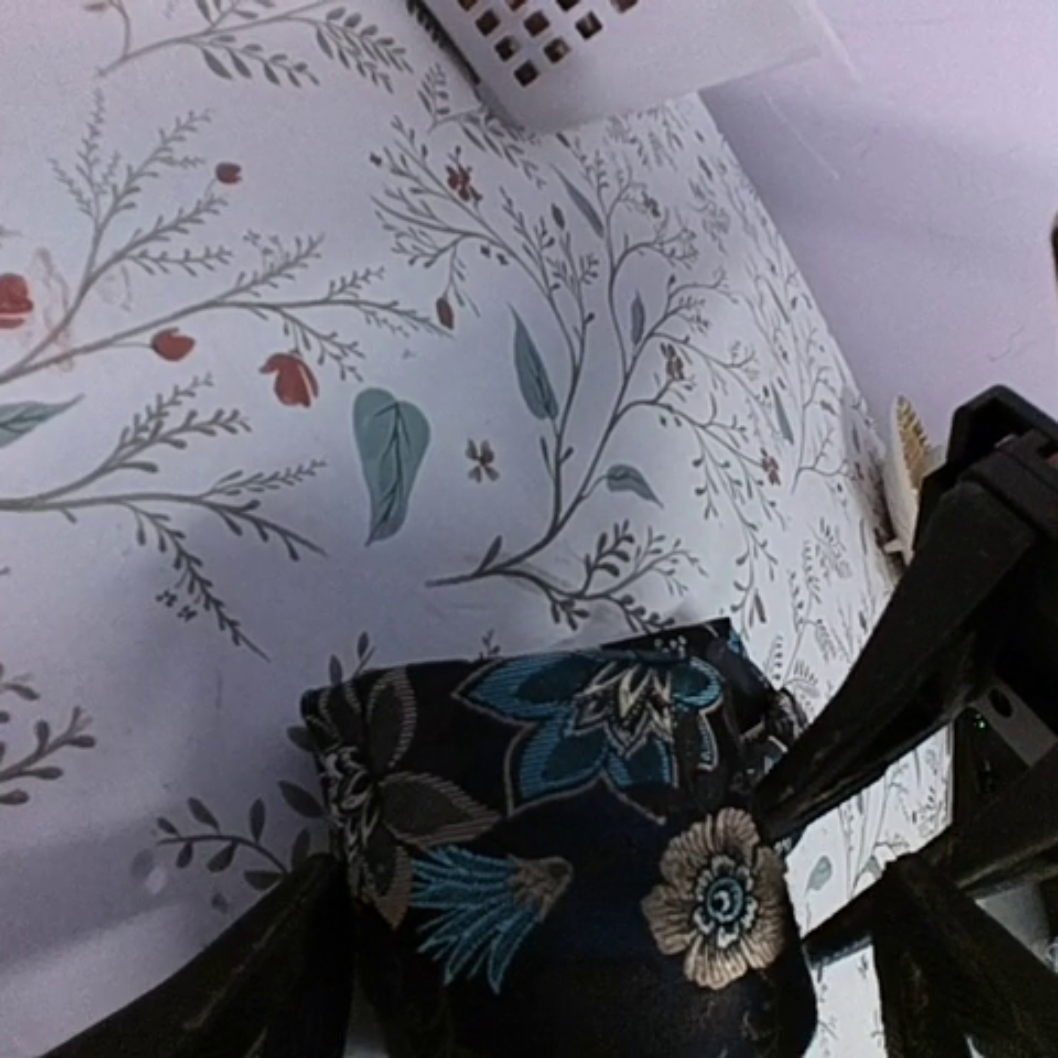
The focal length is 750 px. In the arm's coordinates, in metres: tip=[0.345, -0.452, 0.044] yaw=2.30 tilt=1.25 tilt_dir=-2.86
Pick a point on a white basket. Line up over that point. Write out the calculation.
White basket: pixel (558, 65)
Going straight down, the gripper lands at: (615, 898)
Gap right in the image: about -0.024 m
Gap up in the image: about 0.212 m
Image right, in the arm's axes = (cos(yaw), sin(yaw)) = (cos(2.30), sin(2.30)) = (-0.666, 0.746)
Image up, in the arm's axes = (-sin(yaw), cos(yaw)) = (-0.746, -0.666)
Move = gap right * image right + gap up * image up = -0.024 * (-0.666, 0.746) + 0.212 * (-0.746, -0.666) = (-0.142, -0.159) m
Goal = tip + move = (0.345, -0.452) + (-0.142, -0.159) = (0.203, -0.611) m
Distance to move = sqrt((-0.142)^2 + (-0.159)^2) = 0.213 m
Lined up before moving (within 0.02 m)? 0.213 >= 0.02, so no
